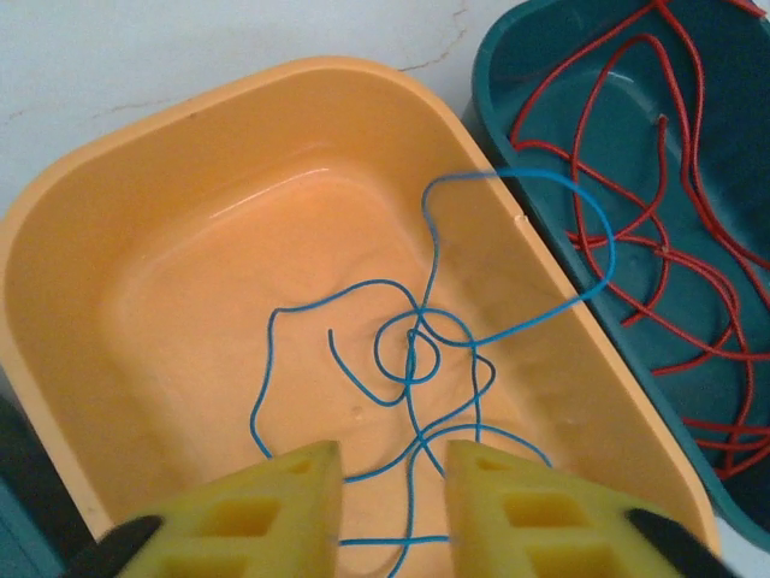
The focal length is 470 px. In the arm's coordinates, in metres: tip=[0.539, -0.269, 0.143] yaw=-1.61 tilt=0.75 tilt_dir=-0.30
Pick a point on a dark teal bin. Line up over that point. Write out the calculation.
Dark teal bin: at (542, 30)
Spot straight below the gripper: (332, 442)
Offset right in the image ≈ 0.085 m
Offset up in the image ≈ 0.176 m
Image right, in the arm's axes = (cos(yaw), sin(yaw)) = (cos(-1.61), sin(-1.61)) = (-0.039, -0.999)
Image up, in the arm's axes = (-sin(yaw), cos(yaw)) = (0.999, -0.039)
Move = offset right × image right + offset up × image up = 0.085 × (-0.039, -0.999) + 0.176 × (0.999, -0.039) = (0.173, -0.092) m
Target = tip + move = (0.539, -0.269) + (0.173, -0.092) = (0.712, -0.361) m
Distance to move = √(0.173² + (-0.092)²) = 0.196 m
Lined up before moving (within 0.02 m)? 0.196 ≥ 0.02, so no
